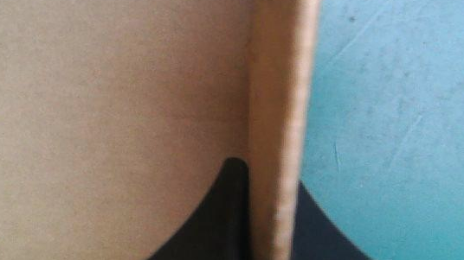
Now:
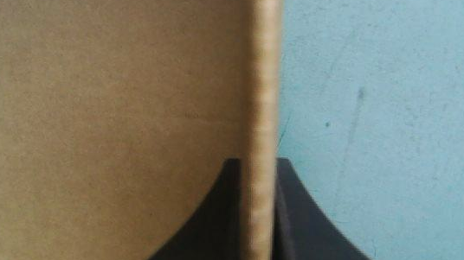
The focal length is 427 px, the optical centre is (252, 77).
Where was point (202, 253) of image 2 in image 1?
on the gripper
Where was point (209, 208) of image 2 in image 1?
on the gripper
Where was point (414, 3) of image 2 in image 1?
out of view
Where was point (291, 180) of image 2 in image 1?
on the gripper
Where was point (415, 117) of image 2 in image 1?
out of view
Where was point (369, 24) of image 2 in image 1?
out of view
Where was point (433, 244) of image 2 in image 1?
out of view
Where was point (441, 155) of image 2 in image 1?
out of view
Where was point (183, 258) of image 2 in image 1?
on the gripper
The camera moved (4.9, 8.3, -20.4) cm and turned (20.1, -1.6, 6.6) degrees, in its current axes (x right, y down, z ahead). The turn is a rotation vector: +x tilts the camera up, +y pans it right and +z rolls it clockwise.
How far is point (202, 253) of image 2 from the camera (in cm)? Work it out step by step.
Match in image 1: it moves with the camera, so can't triangulate
Depth by eye ~ 7.4 cm
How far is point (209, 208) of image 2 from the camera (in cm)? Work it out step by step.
Match in image 1: it moves with the camera, so can't triangulate
Depth by eye ~ 9.1 cm
